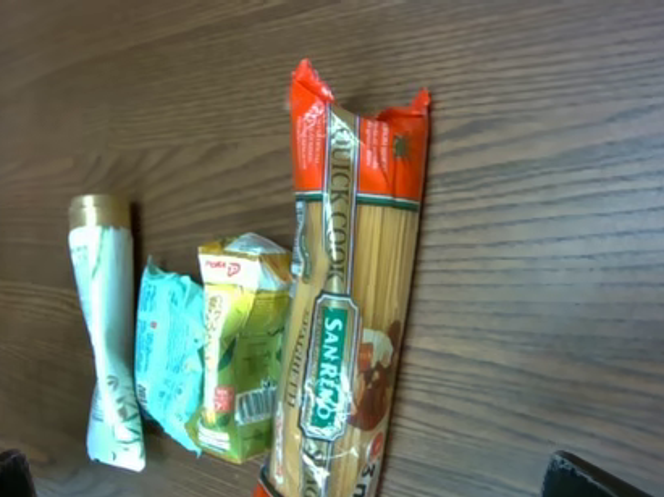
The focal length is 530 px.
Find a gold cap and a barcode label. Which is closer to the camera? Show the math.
Gold cap: pixel (97, 208), depth ≈ 40.3 cm
Barcode label: pixel (254, 402), depth ≈ 32.5 cm
Compare the depths: 32.5 < 40.3
Closer to the camera: barcode label
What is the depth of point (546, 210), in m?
0.26
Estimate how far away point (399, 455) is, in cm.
30.7
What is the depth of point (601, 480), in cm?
7.9
